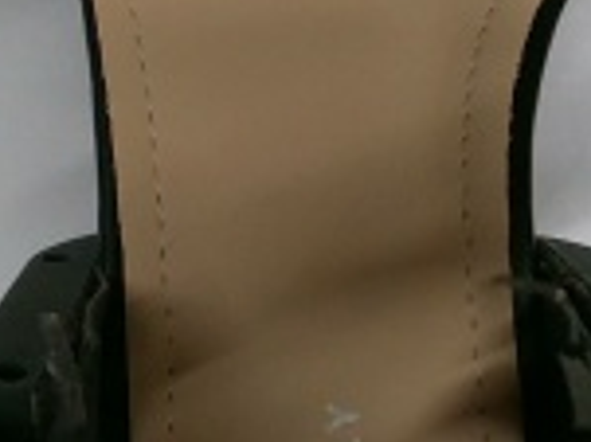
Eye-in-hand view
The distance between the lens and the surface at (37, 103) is 13.0 cm.
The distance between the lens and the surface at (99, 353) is 8.1 cm.
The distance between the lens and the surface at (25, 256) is 13.5 cm.
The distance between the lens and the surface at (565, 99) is 14.1 cm.
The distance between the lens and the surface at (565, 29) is 13.7 cm.
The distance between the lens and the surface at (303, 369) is 8.2 cm.
